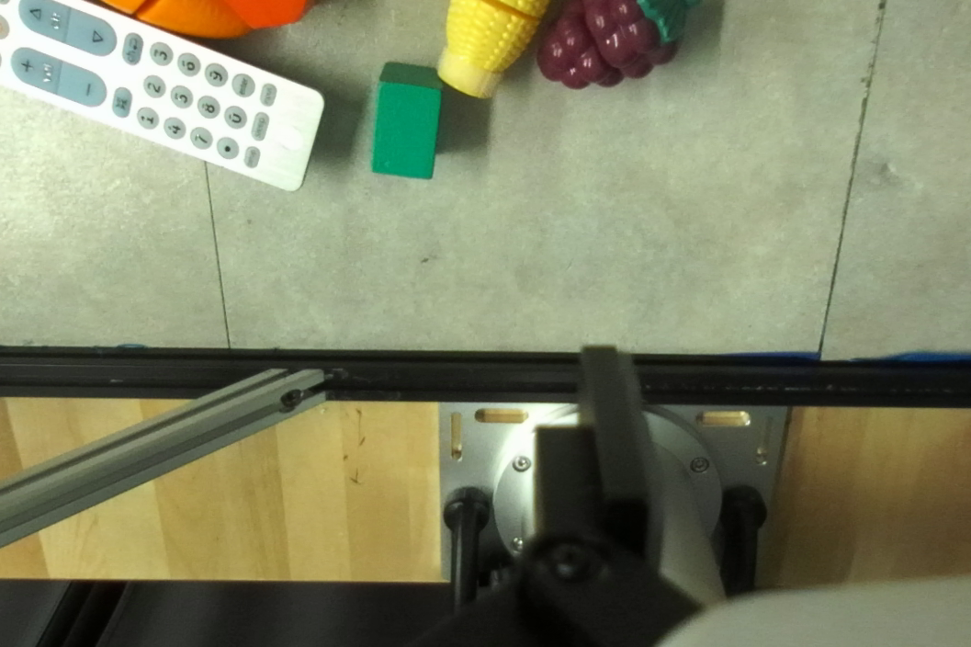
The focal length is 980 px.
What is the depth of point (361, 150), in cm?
46.0
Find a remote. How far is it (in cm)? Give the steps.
Pixel: (70, 52)
Edges: (120, 128), (157, 28)
Size in pixels = sqrt((157 - 120)^2 + (128 - 28)^2) = 107 px
Real size: about 4.7 cm
Depth = focal length * real size / size in pixels = 980 * 4.7 / 107 = 43.0 cm
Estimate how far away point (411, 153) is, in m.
0.424
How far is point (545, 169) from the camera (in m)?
0.465
